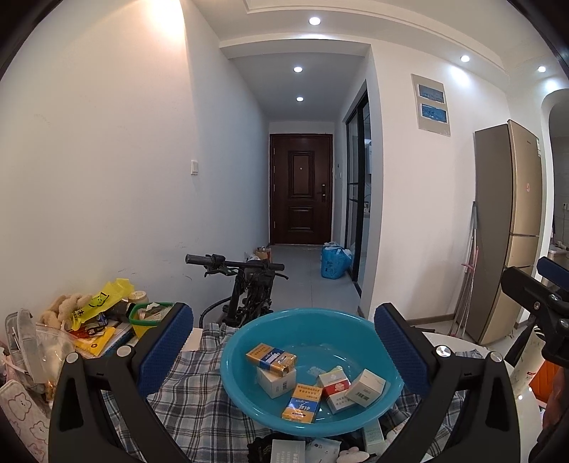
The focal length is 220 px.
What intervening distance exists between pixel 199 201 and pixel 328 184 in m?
3.100

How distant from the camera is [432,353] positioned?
6.4cm

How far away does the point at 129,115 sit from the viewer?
0.616 metres

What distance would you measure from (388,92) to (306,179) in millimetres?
2845

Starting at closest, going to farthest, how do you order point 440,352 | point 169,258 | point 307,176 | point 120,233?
point 440,352 → point 120,233 → point 169,258 → point 307,176

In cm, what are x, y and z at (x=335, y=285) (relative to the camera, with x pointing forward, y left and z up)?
(256.6, -61.7, -54.0)

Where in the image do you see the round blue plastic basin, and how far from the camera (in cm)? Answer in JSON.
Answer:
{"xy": [248, 338], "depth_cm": 43.1}

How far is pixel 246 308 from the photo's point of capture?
3.909 ft

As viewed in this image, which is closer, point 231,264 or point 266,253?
point 231,264

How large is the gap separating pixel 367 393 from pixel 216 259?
0.666m

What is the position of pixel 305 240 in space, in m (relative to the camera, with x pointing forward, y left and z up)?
(4.333, -0.425, 0.003)

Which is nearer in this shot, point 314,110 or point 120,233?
point 120,233

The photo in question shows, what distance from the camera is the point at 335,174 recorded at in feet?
12.536

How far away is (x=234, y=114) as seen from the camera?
1862 millimetres

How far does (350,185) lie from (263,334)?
2780 millimetres

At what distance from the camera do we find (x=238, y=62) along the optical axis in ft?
5.254

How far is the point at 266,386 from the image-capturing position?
354mm

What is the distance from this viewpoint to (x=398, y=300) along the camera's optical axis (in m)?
1.600
